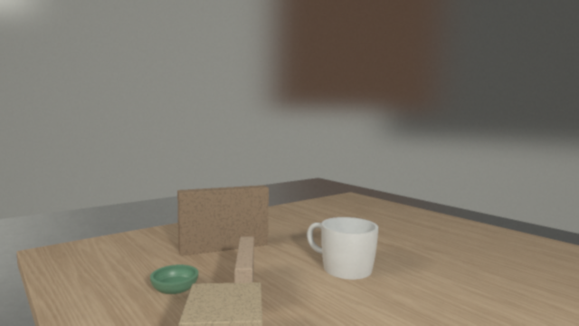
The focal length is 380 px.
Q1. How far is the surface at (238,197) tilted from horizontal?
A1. approximately 90°

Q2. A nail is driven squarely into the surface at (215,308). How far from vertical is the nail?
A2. approximately 0°

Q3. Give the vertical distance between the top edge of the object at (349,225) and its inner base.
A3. approximately 7.6 cm

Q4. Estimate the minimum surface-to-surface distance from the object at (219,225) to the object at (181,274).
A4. approximately 8.8 cm

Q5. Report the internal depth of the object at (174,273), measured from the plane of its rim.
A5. approximately 1.6 cm

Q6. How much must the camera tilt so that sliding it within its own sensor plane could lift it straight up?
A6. approximately 8°

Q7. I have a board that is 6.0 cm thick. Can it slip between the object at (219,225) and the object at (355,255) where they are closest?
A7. yes

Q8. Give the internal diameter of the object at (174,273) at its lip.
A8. approximately 6.2 cm

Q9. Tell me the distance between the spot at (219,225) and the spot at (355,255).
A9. approximately 26.5 cm

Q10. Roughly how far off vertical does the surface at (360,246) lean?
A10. approximately 3°

